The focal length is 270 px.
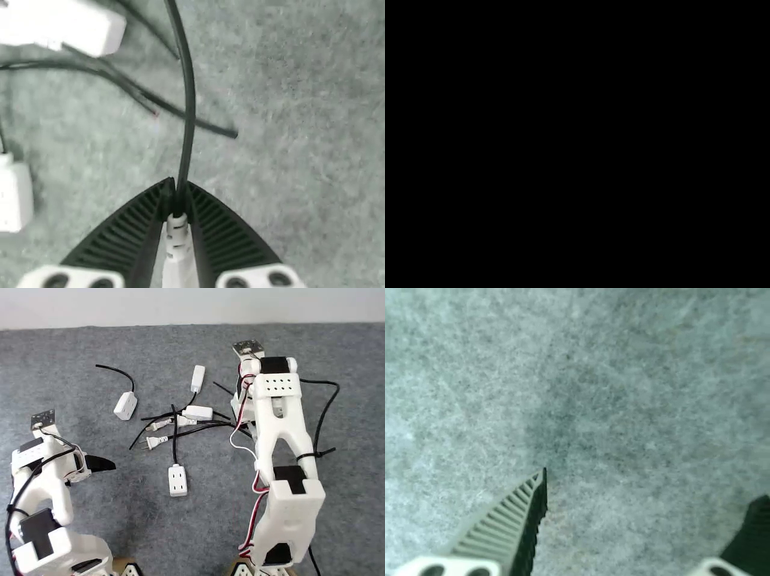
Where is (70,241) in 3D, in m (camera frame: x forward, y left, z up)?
(0.233, 0.101, -0.085)

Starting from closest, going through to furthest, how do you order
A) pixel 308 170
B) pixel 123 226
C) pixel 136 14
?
pixel 123 226
pixel 136 14
pixel 308 170

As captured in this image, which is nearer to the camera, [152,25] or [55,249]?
[152,25]

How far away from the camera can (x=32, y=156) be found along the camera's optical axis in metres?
0.20

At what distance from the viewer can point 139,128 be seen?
19.2 centimetres

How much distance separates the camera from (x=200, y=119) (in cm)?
19.0

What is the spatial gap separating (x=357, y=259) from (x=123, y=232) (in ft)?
0.78

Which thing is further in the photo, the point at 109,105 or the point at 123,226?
the point at 109,105

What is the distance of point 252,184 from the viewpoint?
21.1 centimetres

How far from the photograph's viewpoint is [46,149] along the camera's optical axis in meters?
0.20

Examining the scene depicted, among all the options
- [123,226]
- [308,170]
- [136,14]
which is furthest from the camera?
[308,170]

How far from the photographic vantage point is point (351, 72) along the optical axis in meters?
0.18

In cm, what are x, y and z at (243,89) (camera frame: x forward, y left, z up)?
(18.2, -3.5, 3.4)

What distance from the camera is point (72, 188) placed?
212 millimetres

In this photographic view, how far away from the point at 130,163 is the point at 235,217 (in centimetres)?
11.9

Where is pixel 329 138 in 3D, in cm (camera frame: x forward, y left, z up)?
(19.5, -10.0, 0.2)

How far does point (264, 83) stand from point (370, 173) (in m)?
0.11

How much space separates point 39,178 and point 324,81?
21.5 centimetres

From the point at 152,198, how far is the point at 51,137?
0.12 meters

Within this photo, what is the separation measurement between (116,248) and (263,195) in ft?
0.50

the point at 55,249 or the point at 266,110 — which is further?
the point at 55,249

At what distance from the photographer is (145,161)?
0.665 ft

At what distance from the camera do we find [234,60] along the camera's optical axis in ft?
0.57
